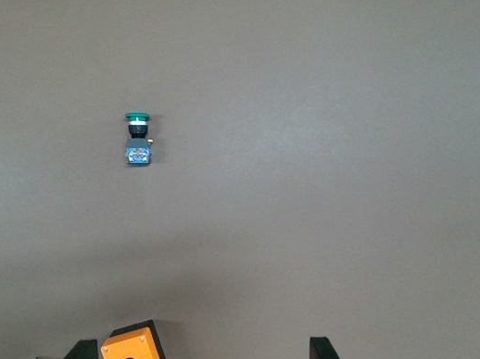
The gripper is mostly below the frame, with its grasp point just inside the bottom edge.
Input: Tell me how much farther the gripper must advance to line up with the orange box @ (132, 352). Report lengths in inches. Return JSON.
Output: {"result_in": 14.1}
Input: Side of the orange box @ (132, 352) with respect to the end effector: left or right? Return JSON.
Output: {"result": "left"}
